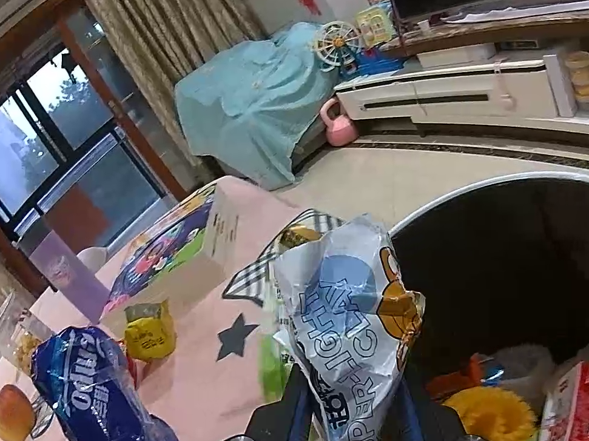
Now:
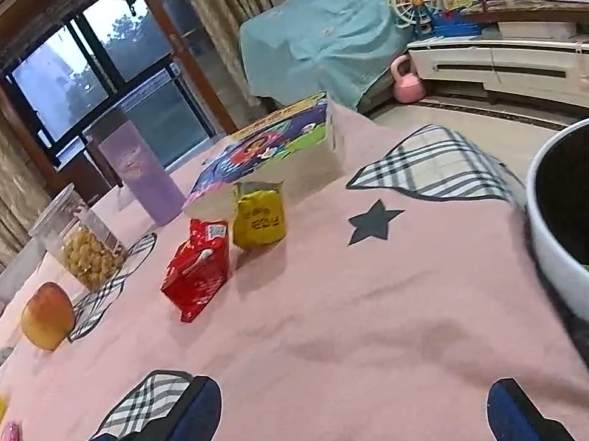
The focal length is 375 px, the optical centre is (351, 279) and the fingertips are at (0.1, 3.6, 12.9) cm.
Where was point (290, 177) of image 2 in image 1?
[174, 293]
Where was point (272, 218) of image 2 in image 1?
[157, 339]
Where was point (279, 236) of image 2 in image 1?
[169, 351]
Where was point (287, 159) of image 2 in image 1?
[172, 273]
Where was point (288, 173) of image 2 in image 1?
[172, 288]
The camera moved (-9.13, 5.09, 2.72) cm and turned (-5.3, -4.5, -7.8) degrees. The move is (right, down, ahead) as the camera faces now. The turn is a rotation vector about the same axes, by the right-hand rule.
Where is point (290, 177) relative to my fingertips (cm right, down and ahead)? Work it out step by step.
Match in image 1: (174, 293)
Lens distortion: too large to triangulate
Depth: about 35.1 cm
Right of the camera: about -5.9 cm
Down from the camera: about -9.9 cm
From the fingertips = (right, down, depth) - fingertips = (-5.9, -9.9, 35.1) - (0.1, 3.6, 12.9) = (-6.0, -13.5, 22.2) cm
Would the fingertips close on that exact spot? no
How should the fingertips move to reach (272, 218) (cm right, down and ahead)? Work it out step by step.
Match in image 1: (157, 339)
Lens distortion: too large to triangulate
Depth: about 29.3 cm
Right of the camera = (x - centre x) * depth / focal length = (272 - 351) * 29.3 / 375 = -6.2 cm
Down from the camera = (y - centre y) * depth / focal length = (218 - 279) * 29.3 / 375 = -4.8 cm
From the fingertips = (right, down, depth) - fingertips = (-6.2, -4.8, 29.3) - (0.1, 3.6, 12.9) = (-6.3, -8.4, 16.4) cm
Would the fingertips close on that exact spot? no
